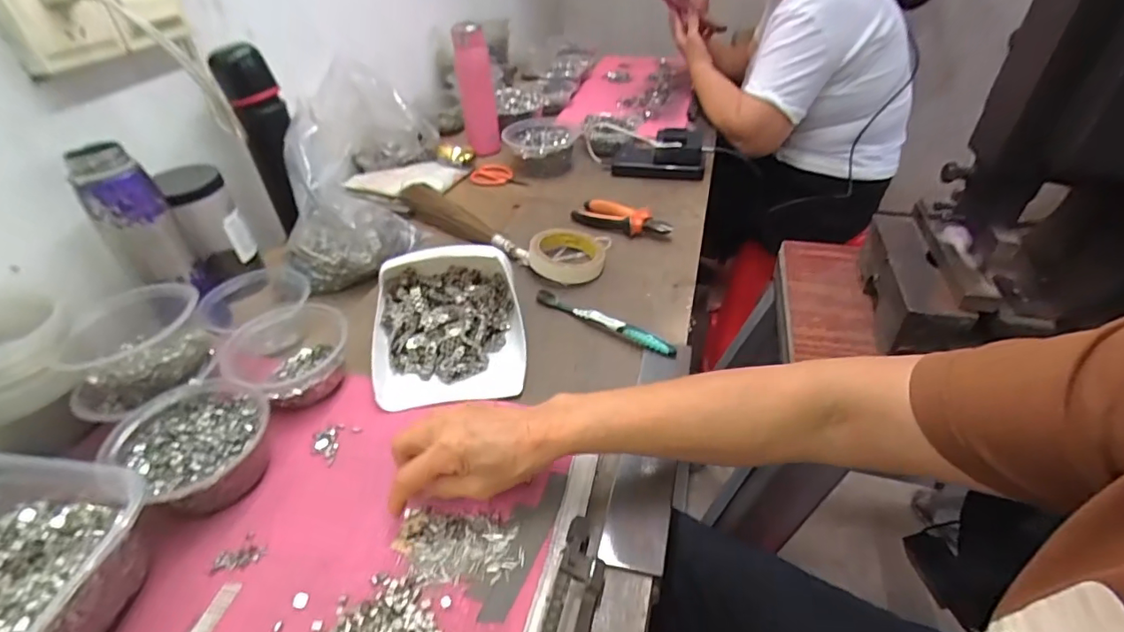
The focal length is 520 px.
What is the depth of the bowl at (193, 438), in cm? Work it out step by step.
Edge pixels: (96, 454), (270, 454)
True span across the view ≈ 14.7 cm
Span in pixels = 270 - 96 = 174 px
Distance = focal length * true span / span in pixels = 520 * 14.7 / 174 = 43.9 cm
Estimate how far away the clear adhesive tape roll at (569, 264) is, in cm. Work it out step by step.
Edge pixels: (527, 256), (606, 256)
True span across the view ≈ 10.4 cm
Span in pixels = 606 - 527 = 79 px
Distance = focal length * true span / span in pixels = 520 * 10.4 / 79 = 68.5 cm
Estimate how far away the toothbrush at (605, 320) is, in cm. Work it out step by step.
Edge pixels: (537, 293), (676, 353)
True span across the view ≈ 17.2 cm
Span in pixels = sqrt((676 - 537)^2 + (353 - 293)^2) = 151 px
Distance = focal length * true span / span in pixels = 520 * 17.2 / 151 = 59.2 cm
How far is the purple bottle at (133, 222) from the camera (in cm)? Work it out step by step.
Edge pixels: (89, 144), (172, 282)
True span across the view ≈ 16.7 cm
Span in pixels = sqrt((172 - 89)^2 + (282 - 144)^2) = 161 px
Distance = focal length * true span / span in pixels = 520 * 16.7 / 161 = 53.9 cm
